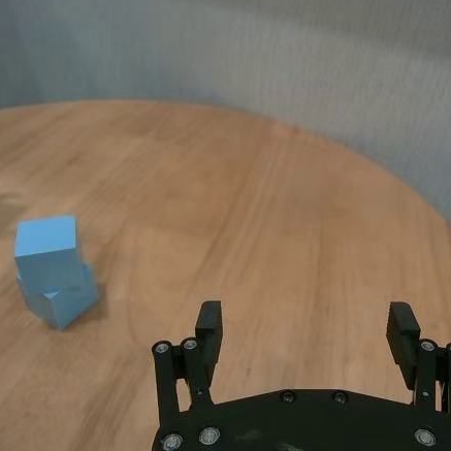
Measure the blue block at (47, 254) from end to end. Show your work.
Actual size ≈ 4.1 cm
Endpoints: (43, 219), (52, 291)
Size in the image = sqrt((52 - 43)^2 + (291 - 219)^2) = 73 px
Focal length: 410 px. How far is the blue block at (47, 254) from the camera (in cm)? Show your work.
Depth = focal length * actual size / size in the image = 410 * 4.1 / 73 = 23.0 cm
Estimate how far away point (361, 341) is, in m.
0.26
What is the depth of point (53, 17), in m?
0.59
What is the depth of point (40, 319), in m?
0.25
